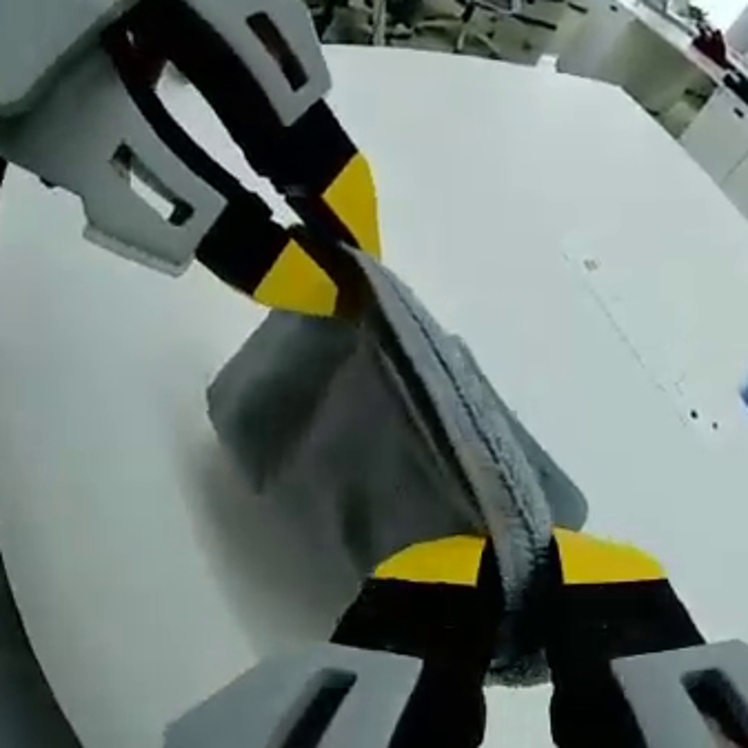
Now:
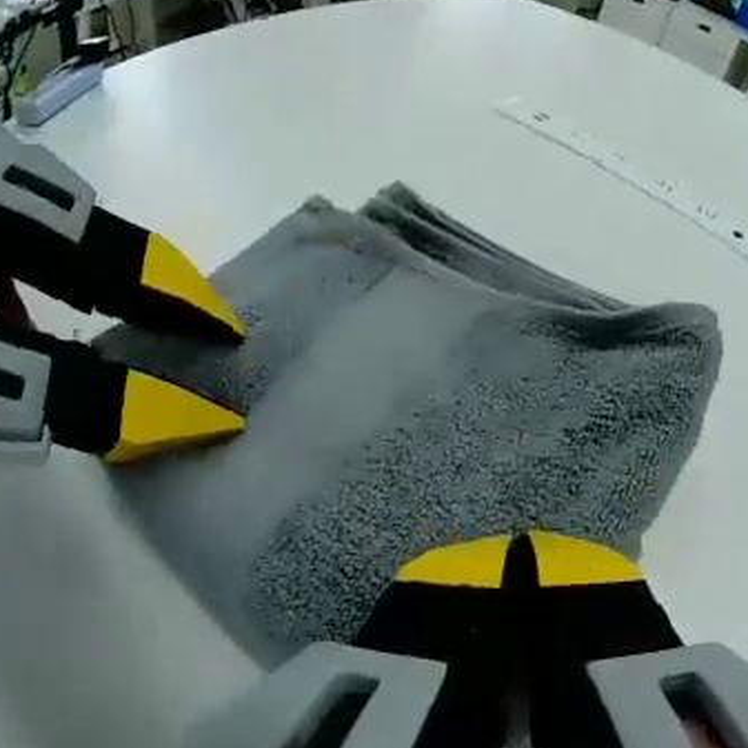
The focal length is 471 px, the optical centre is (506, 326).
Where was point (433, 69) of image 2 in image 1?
[524, 179]
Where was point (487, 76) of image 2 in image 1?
[563, 200]
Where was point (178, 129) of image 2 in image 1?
hidden
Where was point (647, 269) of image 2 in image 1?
[607, 425]
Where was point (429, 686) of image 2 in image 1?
on the gripper
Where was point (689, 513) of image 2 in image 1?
hidden
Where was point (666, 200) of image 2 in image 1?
[651, 370]
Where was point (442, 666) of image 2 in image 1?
on the gripper
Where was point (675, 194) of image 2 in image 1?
[661, 365]
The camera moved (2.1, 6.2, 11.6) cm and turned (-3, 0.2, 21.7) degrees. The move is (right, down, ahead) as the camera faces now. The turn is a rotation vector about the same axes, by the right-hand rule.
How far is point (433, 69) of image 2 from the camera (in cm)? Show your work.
Same point in image 1: (524, 179)
Lens distortion: too large to triangulate
Estimated depth ~ 43.2 cm
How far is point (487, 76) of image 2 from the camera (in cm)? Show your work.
Same point in image 1: (563, 200)
Lens distortion: too large to triangulate
Estimated depth ~ 44.4 cm
